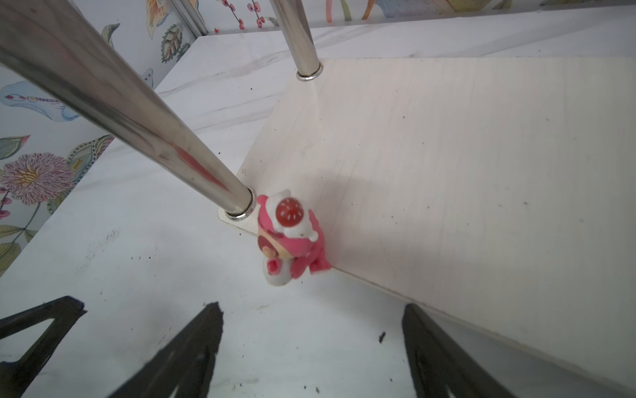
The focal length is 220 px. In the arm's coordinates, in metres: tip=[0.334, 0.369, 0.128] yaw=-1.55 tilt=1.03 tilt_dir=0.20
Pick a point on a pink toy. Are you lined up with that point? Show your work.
Pink toy: at (290, 232)
Spot straight below the gripper: (347, 322)
Gap right in the image ≈ -0.007 m
Gap up in the image ≈ 0.033 m
Image right, in the arm's axes = (cos(yaw), sin(yaw)) = (cos(-1.55), sin(-1.55)) = (0.021, -1.000)
Image up, in the arm's axes = (-sin(yaw), cos(yaw)) = (1.000, 0.021)
Move = gap right × image right + gap up × image up = -0.007 × (0.021, -1.000) + 0.033 × (1.000, 0.021) = (0.033, 0.008) m
Target = tip + move = (0.334, 0.369) + (0.033, 0.008) = (0.367, 0.377) m
Distance to move = √(0.033² + 0.008²) = 0.034 m
Lined up (within 0.02 m)? 0.034 ≥ 0.02, so no
